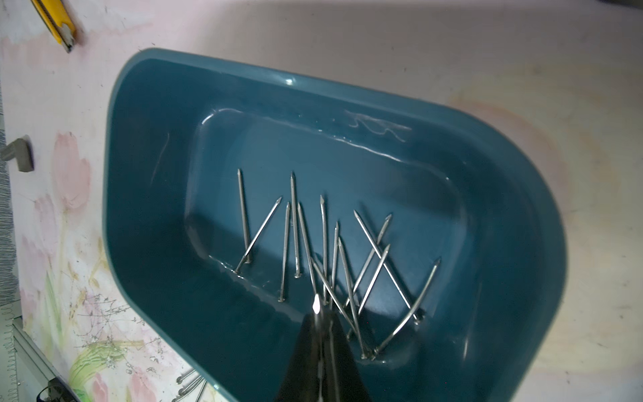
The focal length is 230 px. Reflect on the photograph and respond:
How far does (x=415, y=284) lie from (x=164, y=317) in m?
0.171

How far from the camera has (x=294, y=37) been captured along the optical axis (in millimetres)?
161

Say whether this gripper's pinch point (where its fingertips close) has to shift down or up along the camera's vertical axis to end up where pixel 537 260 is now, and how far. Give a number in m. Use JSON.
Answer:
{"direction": "up", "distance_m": 0.033}

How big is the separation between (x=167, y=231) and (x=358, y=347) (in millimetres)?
183

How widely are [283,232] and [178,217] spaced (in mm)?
108

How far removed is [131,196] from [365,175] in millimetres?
180

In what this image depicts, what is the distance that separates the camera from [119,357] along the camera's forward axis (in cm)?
31.9

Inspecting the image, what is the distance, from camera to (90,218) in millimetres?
316

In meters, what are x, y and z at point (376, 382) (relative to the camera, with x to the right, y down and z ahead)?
(0.037, 0.110, 0.143)

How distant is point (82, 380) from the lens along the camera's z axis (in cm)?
38.1

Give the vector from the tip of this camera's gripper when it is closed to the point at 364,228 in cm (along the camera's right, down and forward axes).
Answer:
(3.0, -3.1, 5.3)

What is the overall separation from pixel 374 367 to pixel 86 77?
432 millimetres

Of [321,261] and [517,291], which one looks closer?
[517,291]

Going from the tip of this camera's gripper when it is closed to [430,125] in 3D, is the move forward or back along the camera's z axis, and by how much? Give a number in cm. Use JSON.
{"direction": "back", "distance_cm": 1.9}

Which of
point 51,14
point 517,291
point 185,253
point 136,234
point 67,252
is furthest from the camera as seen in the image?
point 67,252

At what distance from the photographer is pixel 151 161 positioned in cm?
17.9

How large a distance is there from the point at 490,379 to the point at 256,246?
16.1cm

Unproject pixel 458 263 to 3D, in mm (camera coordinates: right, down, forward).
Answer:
(78, 35, 125)

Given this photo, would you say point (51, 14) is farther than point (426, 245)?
Yes

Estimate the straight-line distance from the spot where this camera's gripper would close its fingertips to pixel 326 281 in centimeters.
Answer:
6.7

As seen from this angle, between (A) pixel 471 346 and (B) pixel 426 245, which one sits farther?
(B) pixel 426 245

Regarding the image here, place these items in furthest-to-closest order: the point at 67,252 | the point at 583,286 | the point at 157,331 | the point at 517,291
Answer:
the point at 67,252 > the point at 157,331 > the point at 583,286 > the point at 517,291

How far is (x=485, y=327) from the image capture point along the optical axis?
0.296 feet

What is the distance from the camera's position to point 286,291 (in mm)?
181

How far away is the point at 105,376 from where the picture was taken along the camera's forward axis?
0.343m

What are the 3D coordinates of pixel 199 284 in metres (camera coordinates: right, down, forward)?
(-0.100, 0.069, 0.189)

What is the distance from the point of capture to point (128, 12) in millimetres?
236
